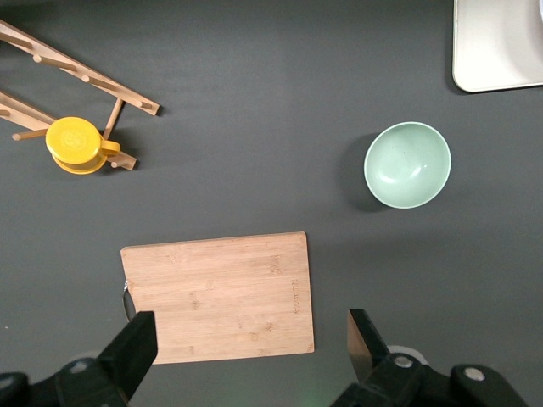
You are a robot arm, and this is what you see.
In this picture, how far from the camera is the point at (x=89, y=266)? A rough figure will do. 60 cm
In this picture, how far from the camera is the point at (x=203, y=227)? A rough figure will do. 59 cm
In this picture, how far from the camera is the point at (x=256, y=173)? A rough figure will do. 57 cm
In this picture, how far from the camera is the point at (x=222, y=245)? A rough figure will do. 58 cm
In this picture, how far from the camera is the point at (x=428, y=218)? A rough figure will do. 58 cm
